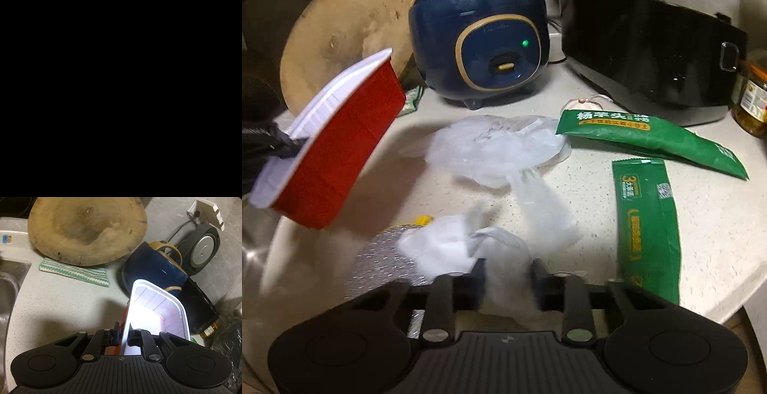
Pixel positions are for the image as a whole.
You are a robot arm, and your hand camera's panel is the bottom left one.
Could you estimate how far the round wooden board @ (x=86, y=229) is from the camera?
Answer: 28.1 cm
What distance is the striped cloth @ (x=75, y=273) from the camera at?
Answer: 30.4 cm
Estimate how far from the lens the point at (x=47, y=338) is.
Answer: 16.3 cm
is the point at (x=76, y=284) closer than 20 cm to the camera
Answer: no
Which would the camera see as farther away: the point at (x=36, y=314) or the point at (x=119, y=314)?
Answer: the point at (x=119, y=314)
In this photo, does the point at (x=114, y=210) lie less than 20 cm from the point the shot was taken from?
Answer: no
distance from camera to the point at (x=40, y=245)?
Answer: 25.2 cm
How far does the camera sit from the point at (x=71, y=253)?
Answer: 30.2 cm
